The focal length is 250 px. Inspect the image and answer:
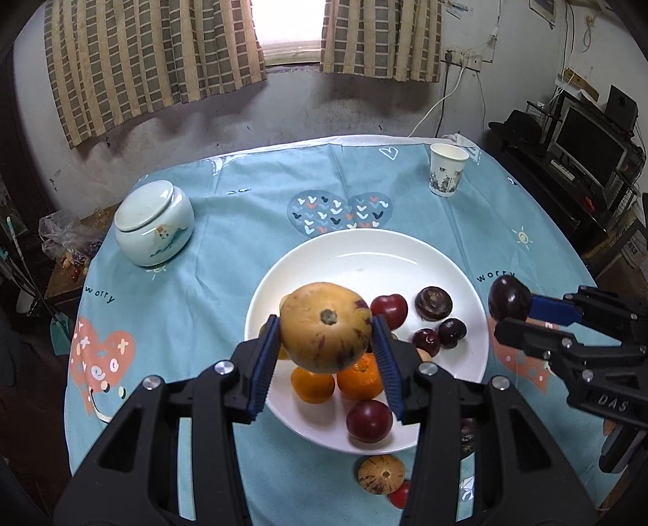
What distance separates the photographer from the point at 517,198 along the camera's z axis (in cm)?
39.3

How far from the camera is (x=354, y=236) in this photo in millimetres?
313

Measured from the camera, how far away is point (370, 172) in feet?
1.442

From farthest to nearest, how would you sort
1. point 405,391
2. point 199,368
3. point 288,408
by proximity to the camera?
point 199,368 → point 288,408 → point 405,391

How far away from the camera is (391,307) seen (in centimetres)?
24.0

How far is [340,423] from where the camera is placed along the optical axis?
0.652ft

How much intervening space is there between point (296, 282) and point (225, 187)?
256 mm

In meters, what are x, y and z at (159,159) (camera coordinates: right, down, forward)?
(-0.694, -0.430, 0.835)

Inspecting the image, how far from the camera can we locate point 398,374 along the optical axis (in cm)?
7.8

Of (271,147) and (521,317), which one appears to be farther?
(271,147)

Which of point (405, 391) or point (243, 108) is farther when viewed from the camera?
point (243, 108)

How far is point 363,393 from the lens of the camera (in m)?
0.194

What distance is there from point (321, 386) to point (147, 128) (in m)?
1.077

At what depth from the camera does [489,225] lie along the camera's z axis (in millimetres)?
360

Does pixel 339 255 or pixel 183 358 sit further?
pixel 339 255

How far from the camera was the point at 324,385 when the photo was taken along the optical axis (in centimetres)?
19.9

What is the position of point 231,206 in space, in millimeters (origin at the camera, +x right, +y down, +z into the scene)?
(-151, -92, 384)

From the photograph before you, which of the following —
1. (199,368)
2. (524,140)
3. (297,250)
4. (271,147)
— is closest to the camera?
(199,368)

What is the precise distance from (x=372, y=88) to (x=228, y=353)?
1.014 metres

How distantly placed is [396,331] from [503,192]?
392 mm

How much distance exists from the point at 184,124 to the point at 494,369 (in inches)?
44.44

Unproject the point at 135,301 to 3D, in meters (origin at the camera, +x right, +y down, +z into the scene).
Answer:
(-0.264, 0.056, 0.278)

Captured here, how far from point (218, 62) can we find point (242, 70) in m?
0.092
